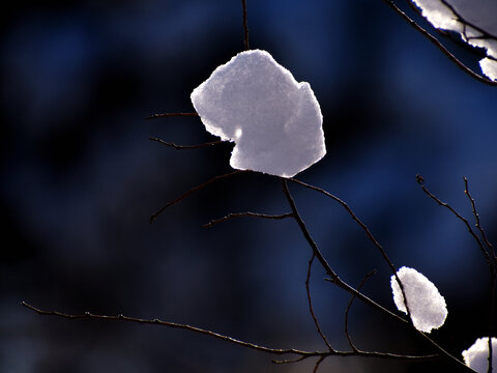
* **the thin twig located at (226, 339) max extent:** 26.9 centimeters.
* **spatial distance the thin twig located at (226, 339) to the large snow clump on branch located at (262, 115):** 13.9 centimeters.
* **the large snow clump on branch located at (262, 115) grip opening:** 8.1 centimeters.
